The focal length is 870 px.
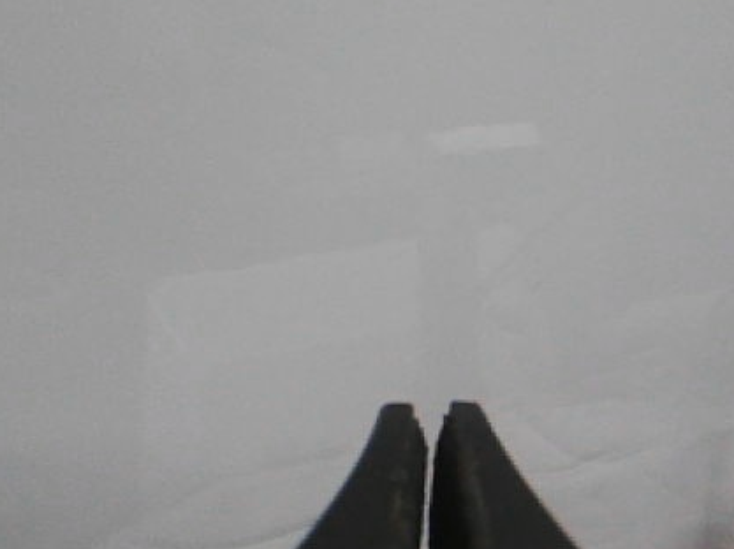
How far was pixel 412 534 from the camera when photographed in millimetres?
83

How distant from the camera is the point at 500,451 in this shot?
0.099 meters

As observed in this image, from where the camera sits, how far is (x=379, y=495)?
8.9cm

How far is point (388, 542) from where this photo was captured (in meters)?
0.080

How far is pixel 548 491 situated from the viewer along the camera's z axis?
10.95 inches

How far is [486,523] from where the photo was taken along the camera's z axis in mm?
83
